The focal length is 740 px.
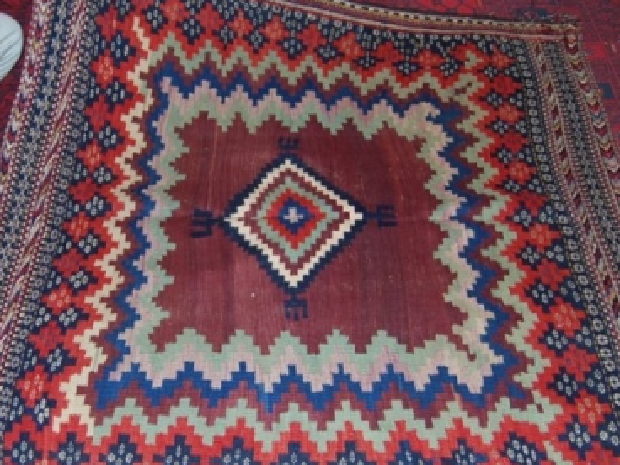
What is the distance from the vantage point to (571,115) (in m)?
2.23

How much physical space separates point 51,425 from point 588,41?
2.07 metres

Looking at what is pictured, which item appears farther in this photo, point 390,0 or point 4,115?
point 390,0

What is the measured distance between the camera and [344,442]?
59.0 inches

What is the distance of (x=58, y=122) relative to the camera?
6.13 feet

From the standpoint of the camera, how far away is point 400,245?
1.80 metres

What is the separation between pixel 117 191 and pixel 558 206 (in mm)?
1116

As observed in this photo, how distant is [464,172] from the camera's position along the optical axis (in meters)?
1.99

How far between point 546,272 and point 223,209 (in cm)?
78

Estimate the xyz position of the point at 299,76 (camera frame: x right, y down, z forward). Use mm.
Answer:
(-34, -434, 2101)

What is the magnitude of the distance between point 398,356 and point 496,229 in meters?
0.45

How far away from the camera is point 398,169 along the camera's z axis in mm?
1958

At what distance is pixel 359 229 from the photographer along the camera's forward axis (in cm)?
182

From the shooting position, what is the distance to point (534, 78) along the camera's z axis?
227cm

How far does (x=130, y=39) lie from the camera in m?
1.95

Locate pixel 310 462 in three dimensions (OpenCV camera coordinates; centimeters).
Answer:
(0, 46, 147)

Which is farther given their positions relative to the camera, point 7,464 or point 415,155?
point 415,155

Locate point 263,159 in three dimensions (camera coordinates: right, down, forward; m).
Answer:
(-0.12, -0.19, 1.92)

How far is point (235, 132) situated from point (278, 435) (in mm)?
844

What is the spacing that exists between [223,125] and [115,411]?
0.84m

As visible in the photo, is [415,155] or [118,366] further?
[415,155]

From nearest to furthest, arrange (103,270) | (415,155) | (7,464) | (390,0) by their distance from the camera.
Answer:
(7,464)
(103,270)
(415,155)
(390,0)

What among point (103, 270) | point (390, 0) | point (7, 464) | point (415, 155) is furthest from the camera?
point (390, 0)
